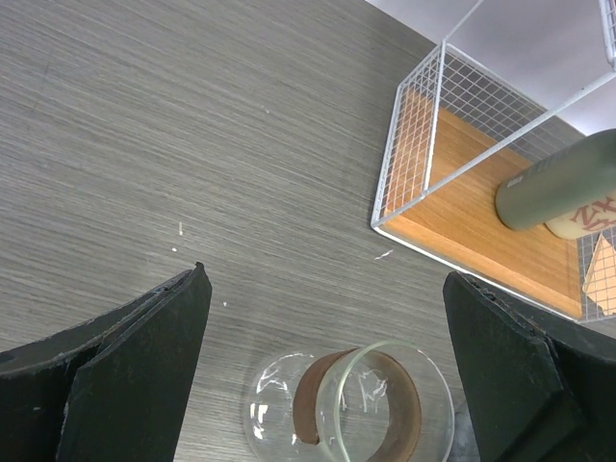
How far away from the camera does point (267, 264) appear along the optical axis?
1.137 feet

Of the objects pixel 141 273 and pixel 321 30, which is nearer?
pixel 141 273

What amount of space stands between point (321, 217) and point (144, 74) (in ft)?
0.63

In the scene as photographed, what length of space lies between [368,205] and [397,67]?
201 millimetres

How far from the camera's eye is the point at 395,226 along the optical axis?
399 mm

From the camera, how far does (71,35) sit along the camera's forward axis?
34.5 cm

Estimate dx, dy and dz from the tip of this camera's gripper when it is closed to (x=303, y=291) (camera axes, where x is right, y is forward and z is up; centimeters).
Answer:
(-1.1, 20.2, -3.2)

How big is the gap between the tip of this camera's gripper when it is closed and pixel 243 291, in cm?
19.3

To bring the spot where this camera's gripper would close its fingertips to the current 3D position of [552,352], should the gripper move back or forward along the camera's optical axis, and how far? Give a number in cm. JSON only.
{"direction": "back", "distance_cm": 7.3}

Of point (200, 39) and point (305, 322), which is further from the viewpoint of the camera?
point (200, 39)

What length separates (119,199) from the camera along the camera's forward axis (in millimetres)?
317

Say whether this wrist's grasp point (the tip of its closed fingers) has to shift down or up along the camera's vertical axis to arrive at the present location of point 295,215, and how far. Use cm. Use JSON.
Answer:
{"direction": "up", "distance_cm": 3.3}

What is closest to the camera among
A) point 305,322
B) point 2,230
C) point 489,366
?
point 489,366

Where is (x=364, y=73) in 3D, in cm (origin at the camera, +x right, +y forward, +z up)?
(6.5, 47.0, 17.9)

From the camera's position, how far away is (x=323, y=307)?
354mm

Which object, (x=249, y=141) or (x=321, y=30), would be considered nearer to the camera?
(x=249, y=141)

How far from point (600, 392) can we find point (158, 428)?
3.90 inches

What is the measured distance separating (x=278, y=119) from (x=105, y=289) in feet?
0.70

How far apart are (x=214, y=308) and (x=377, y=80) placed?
320 millimetres

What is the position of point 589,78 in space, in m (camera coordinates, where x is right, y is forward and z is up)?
(0.398, 0.556, 0.216)

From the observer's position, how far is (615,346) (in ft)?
0.25

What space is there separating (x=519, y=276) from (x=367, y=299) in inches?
7.80

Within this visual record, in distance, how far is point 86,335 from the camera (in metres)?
0.09

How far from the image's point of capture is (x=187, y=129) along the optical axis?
0.36 meters

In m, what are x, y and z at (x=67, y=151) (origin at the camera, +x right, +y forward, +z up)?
(-0.174, 0.314, 0.058)

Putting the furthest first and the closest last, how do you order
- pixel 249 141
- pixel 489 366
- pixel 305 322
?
pixel 249 141
pixel 305 322
pixel 489 366

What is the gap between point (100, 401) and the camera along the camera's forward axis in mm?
82
